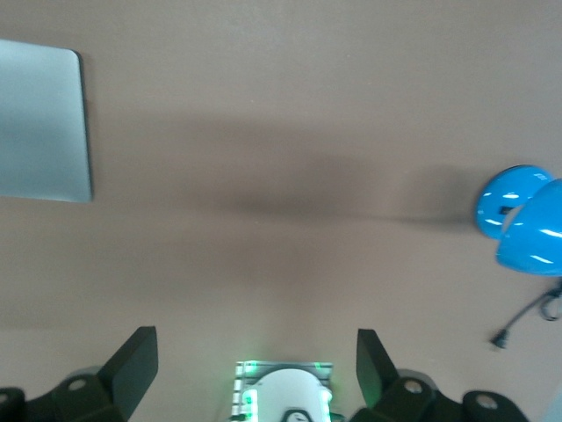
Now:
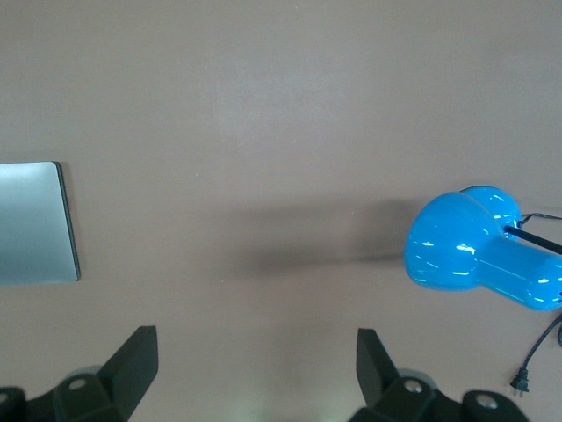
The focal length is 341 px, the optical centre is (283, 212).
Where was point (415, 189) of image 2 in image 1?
[472, 158]
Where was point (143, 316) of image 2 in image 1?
[159, 250]
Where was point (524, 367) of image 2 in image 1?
[507, 329]
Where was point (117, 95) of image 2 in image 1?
out of view
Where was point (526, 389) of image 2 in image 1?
[504, 347]
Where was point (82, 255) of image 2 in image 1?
[98, 173]
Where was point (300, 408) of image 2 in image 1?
[306, 348]
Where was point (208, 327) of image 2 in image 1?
[232, 267]
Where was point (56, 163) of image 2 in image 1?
[77, 54]
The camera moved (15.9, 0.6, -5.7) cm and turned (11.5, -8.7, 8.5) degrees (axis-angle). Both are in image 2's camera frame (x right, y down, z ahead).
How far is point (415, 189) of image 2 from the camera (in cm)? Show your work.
Same point in image 1: (472, 158)
Lens distortion: small
Without the rotation = (472, 158) rotated by (-11.5, 8.7, -8.5) degrees = (535, 191)
Shift in x = 535 − 415 = 120 px
Pixels from centre = 535 − 283 = 252 px
Depth = (focal length × move right − pixels from centre × move ahead) / shift = (341 × 15.9 − 252 × (-5.7)) / 120 = (5421.9 − (-1436.4)) / 120 = 6858.3 / 120 = 57.2 cm
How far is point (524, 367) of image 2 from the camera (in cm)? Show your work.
Same point in image 1: (507, 329)
Lens distortion: small
Without the rotation = (507, 329) rotated by (-11.5, 8.7, -8.5) degrees = (642, 386)
Shift in x = 642 − 524 = 118 px
Pixels from centre = 642 − 283 = 359 px
Depth = (focal length × move right − pixels from centre × move ahead) / shift = (341 × 15.9 − 359 × (-5.7)) / 118 = (5421.9 − (-2046.3)) / 118 = 7468.2 / 118 = 63.3 cm
